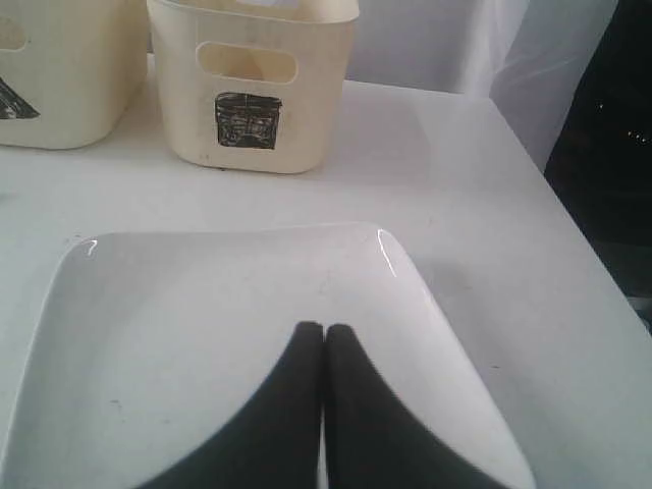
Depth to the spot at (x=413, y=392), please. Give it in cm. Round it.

31 centimetres

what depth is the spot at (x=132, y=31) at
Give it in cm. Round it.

50 centimetres

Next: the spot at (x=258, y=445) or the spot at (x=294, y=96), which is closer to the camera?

The spot at (x=258, y=445)

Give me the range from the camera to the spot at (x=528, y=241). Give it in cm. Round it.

46 centimetres

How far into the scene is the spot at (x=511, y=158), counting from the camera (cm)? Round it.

61 centimetres

